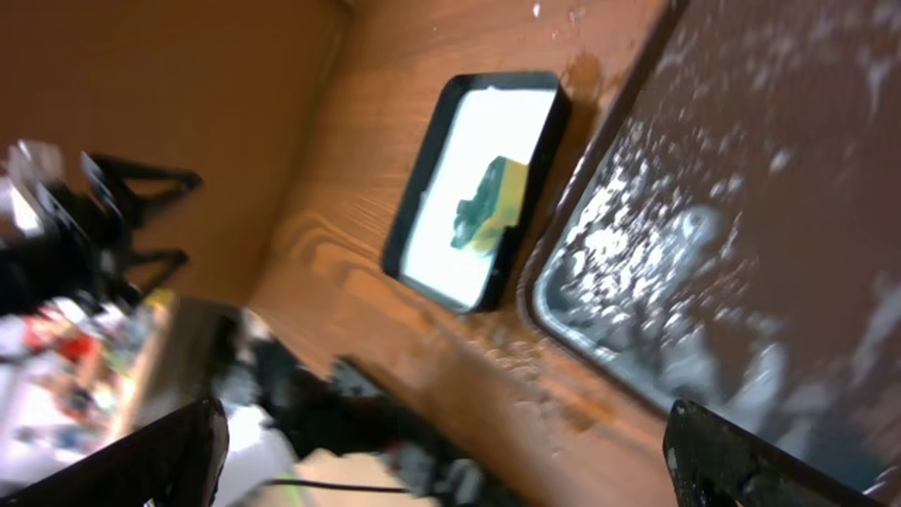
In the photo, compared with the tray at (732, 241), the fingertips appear lower.
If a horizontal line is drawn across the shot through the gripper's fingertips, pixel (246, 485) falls below it.
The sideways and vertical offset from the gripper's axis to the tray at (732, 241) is 21.6 centimeters right and 6.5 centimeters down.
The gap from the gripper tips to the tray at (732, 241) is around 33.4 centimeters.
